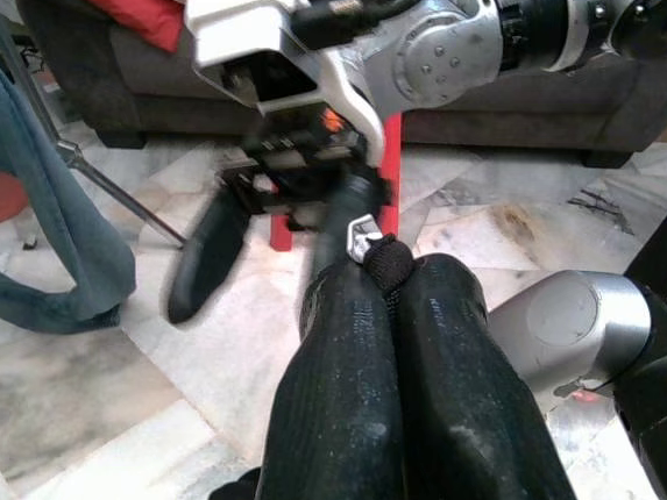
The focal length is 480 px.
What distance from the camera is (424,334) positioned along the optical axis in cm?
6.9

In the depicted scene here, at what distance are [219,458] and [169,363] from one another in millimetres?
239

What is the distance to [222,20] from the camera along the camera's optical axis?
0.171 metres

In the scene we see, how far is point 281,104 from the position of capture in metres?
0.214

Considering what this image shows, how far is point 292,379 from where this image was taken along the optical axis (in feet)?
0.213

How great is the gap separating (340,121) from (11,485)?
3.344 feet

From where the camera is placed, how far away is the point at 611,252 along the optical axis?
4.113ft

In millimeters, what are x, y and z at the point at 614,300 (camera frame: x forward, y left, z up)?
(305, -184, -33)

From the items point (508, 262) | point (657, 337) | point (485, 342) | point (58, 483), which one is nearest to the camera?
point (485, 342)

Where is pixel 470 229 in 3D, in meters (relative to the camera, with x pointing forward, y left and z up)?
(1.296, -0.378, 0.056)

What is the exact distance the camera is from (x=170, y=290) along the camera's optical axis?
205mm

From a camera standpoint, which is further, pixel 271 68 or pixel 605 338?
pixel 605 338

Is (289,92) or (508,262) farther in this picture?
(508,262)

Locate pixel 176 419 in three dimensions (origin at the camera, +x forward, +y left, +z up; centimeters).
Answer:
(95.0, 31.2, -33.7)

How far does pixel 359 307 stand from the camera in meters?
0.074

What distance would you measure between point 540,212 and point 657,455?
46.89 inches

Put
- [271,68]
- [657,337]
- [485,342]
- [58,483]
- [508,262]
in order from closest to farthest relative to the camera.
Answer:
[485,342], [271,68], [657,337], [58,483], [508,262]

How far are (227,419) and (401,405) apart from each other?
963 millimetres

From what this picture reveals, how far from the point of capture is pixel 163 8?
1141mm

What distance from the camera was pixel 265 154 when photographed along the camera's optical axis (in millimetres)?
221

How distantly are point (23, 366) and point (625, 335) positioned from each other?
3.737ft

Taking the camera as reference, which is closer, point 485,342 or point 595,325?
point 485,342

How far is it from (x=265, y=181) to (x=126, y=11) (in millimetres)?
1101
